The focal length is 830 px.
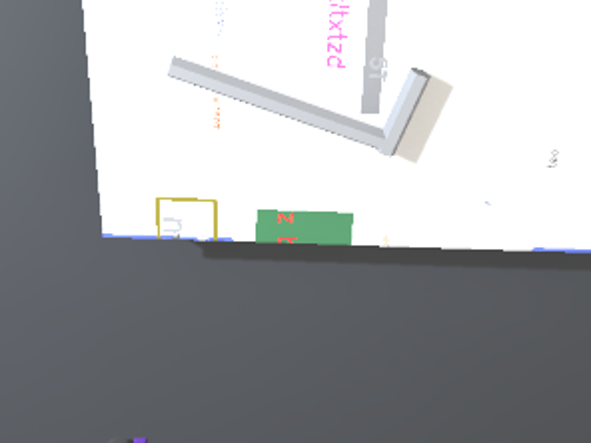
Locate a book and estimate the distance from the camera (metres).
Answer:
(344, 22), 0.239 metres

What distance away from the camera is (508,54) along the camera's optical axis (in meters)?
0.242

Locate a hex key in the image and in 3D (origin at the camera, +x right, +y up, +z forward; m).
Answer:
[312, 112], at (0.005, 0.033, 0.247)

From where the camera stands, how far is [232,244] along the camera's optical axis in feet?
1.007

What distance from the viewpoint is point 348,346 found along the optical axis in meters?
0.330

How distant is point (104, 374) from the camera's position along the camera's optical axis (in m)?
0.339
